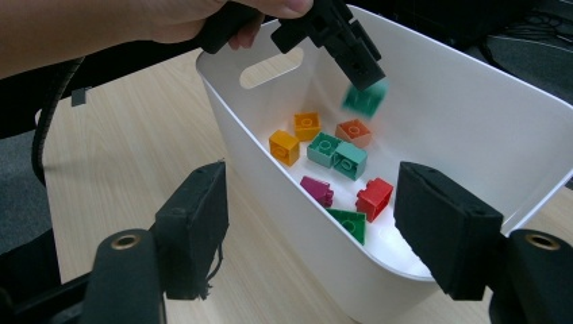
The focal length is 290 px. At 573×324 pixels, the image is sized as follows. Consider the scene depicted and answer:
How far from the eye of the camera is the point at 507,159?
0.234m

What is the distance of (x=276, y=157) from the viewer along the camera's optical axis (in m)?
0.357

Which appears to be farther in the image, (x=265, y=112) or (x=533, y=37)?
(x=533, y=37)

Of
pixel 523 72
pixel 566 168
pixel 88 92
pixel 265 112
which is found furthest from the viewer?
pixel 523 72

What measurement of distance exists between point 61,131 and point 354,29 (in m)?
0.436

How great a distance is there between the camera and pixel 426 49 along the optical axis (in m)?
0.257

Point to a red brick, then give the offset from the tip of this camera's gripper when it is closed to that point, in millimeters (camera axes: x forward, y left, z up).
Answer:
(375, 199), offset (167, -77, -27)

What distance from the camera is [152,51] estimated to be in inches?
35.72

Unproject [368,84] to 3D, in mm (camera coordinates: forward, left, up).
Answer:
(231, -66, 62)

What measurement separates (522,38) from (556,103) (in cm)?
189.1

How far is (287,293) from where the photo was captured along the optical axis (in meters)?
0.267

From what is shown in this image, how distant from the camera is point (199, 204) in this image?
7.3 cm

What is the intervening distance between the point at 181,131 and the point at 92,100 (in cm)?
18.6

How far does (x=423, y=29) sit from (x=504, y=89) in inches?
65.81

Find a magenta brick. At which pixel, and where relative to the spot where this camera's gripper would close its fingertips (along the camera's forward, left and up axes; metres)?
(318,189), offset (0.181, -0.024, -0.019)

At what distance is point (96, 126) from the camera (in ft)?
1.417

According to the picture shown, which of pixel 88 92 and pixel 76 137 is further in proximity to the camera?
pixel 88 92

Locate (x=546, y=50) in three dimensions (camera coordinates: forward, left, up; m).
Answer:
(1.533, -1.376, 0.590)

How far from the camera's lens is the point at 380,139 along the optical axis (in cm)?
35.5
